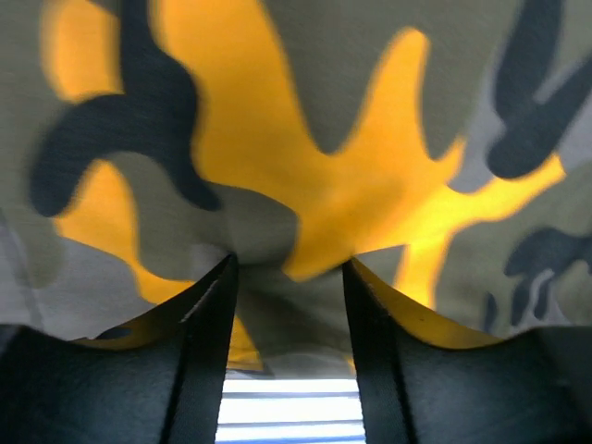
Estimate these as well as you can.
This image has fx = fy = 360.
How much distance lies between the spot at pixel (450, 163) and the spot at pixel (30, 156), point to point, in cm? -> 12.9 cm.
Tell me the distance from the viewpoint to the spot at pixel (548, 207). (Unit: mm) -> 164 mm.
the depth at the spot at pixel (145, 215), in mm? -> 115 mm.
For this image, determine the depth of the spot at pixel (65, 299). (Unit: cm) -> 12.7 cm.
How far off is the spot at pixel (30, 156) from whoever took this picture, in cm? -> 9.5 cm.
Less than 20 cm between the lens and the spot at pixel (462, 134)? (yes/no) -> Yes.
